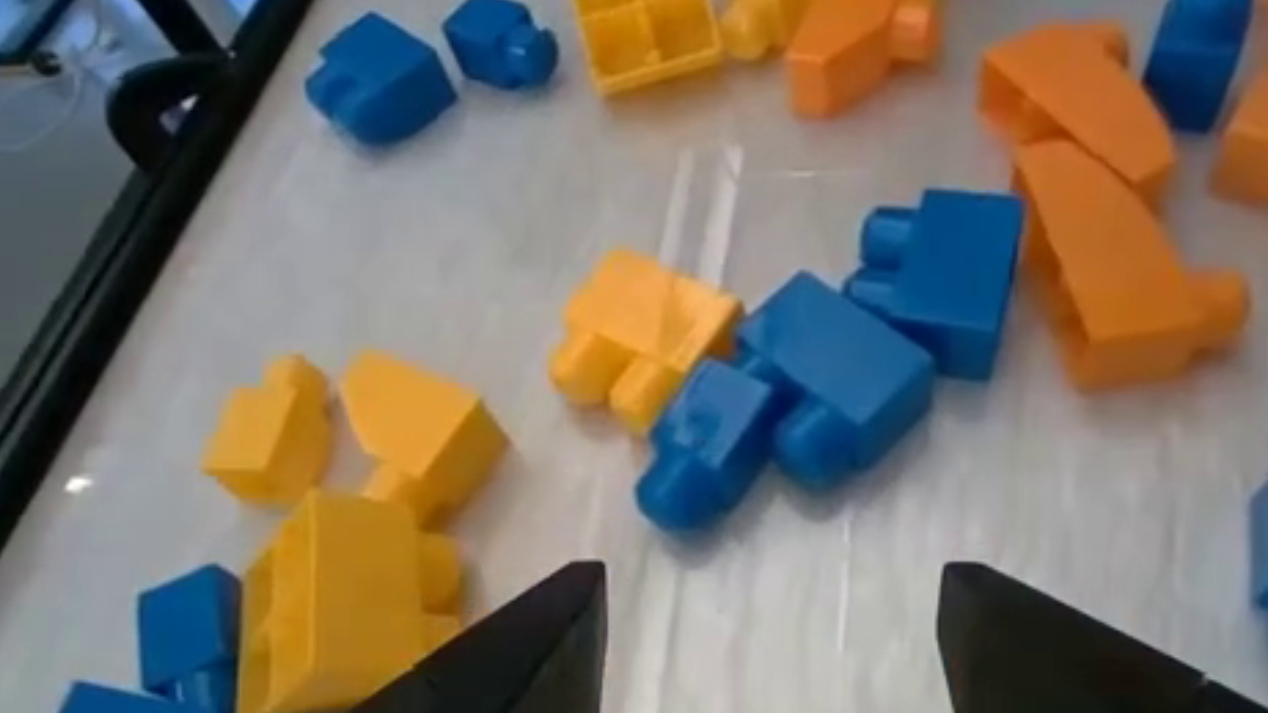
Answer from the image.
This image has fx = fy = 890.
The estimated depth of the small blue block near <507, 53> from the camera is 45.2 cm.
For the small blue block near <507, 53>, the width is 5.8 cm.
